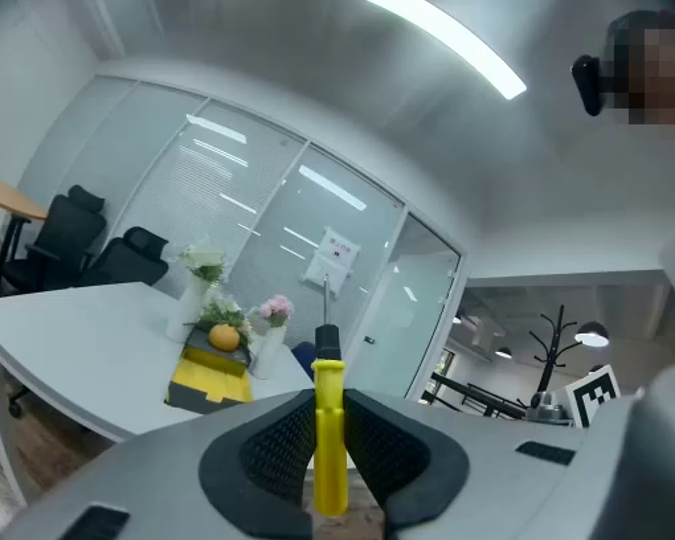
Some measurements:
Give the depth of the surface at (474, 217) relative to the camera. Give it in cm.
Answer: 232
Is the surface at (209, 340) or is the surface at (285, 426) the farther one from the camera?
Answer: surface at (209, 340)
Which one's nearer, the surface at (336, 392) or the surface at (167, 172)?
Answer: surface at (336, 392)
Could you estimate how far the surface at (393, 354) is from the camera, in cm?
Answer: 196
Along the viewing direction, how far away is the surface at (376, 305), in cm?
Answer: 196
